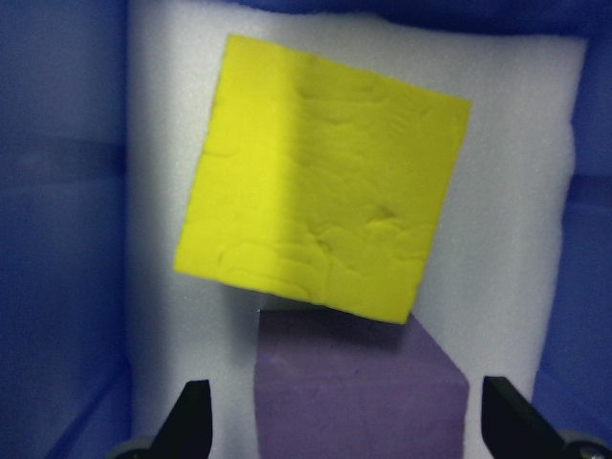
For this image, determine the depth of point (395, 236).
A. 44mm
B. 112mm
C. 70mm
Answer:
B
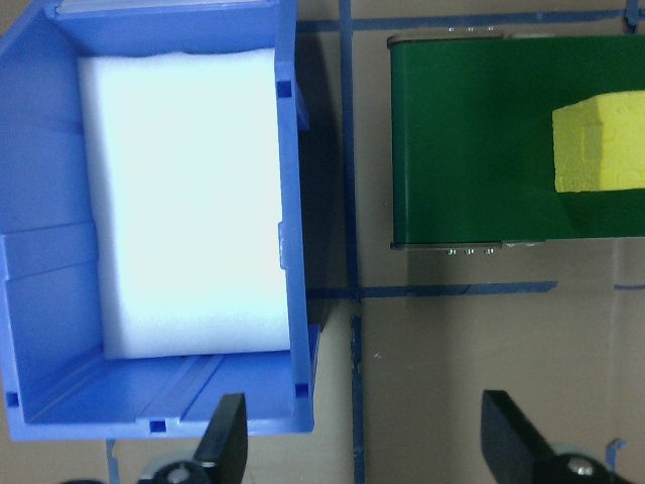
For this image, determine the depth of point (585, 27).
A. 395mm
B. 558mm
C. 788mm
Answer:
A
